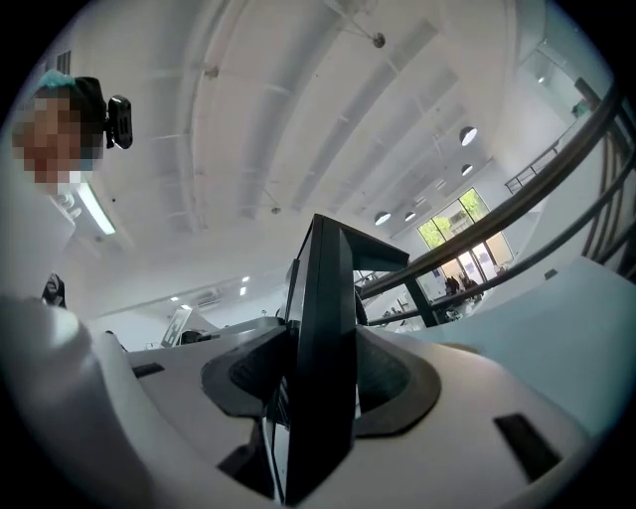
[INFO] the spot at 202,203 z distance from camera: 2.38m
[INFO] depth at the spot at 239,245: 3.31m
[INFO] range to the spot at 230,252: 3.13m
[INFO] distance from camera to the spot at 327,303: 0.09m
